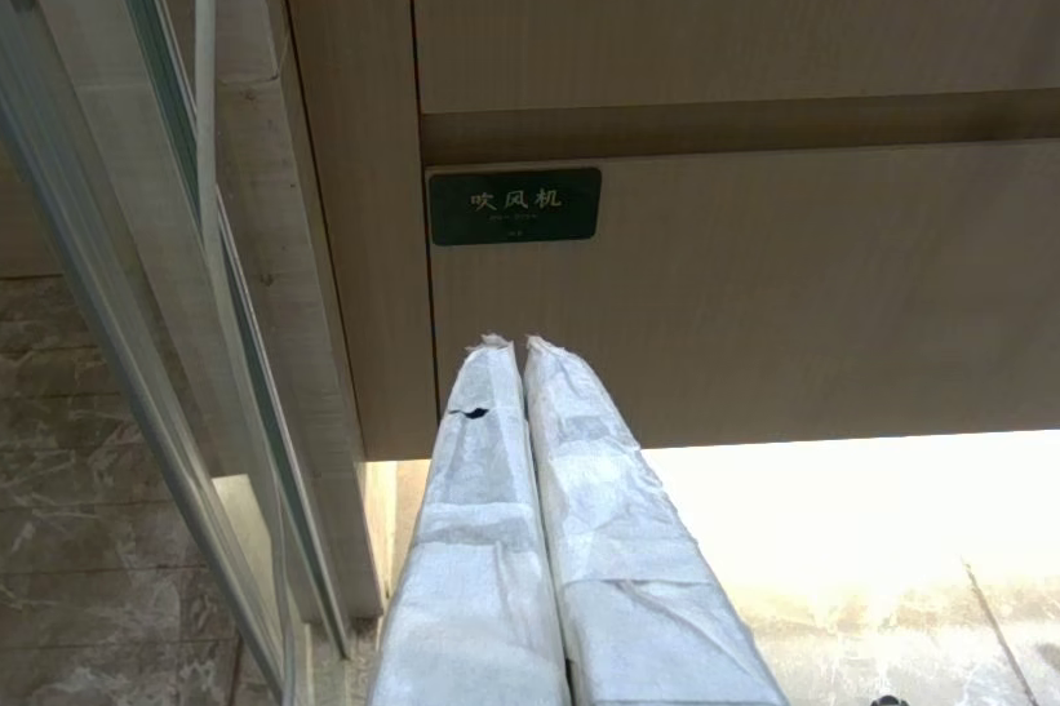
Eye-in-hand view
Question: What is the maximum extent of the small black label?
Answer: approx. 9.9 centimetres

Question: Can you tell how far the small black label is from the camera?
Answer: approx. 48.7 centimetres

